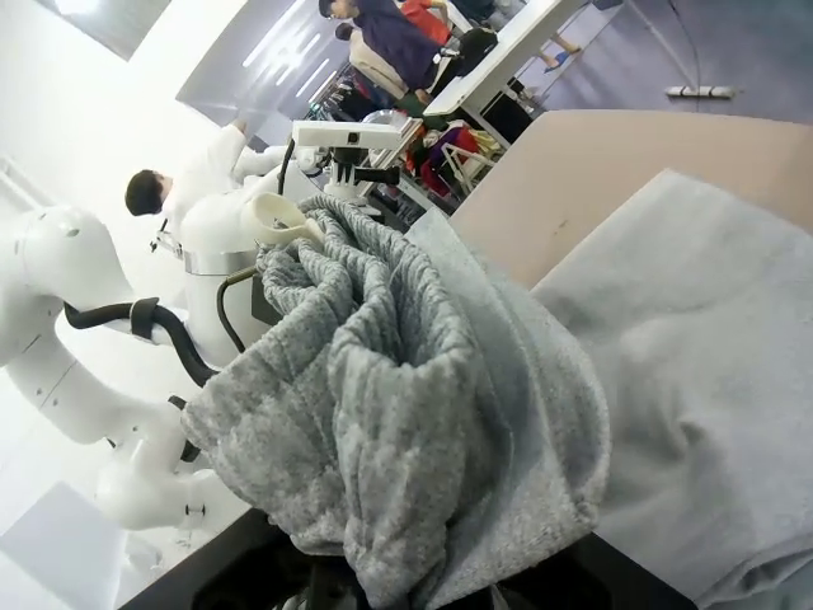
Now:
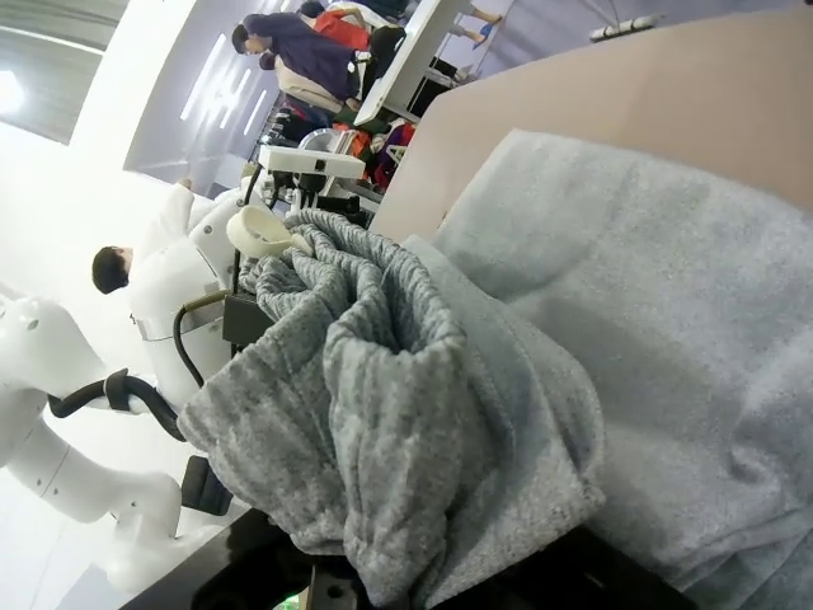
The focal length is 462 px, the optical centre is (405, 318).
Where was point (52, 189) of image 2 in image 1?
[100, 100]
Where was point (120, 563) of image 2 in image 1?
[111, 488]
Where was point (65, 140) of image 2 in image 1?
[126, 56]
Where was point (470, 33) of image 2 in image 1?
[545, 56]
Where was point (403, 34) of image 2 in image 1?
[494, 42]
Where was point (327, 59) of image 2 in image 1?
[412, 45]
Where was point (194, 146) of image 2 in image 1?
[247, 96]
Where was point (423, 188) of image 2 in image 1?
[537, 195]
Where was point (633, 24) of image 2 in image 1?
[711, 91]
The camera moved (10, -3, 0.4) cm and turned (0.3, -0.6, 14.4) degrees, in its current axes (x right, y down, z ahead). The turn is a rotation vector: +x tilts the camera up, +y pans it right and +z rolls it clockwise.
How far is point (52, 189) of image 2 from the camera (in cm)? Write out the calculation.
In image 1: (100, 100)
Lens distortion: too large to triangulate
Estimated depth ≈ 296.2 cm
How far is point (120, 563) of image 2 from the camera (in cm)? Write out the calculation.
In image 1: (111, 488)
Lens distortion: too large to triangulate
Estimated depth ≈ 54.6 cm
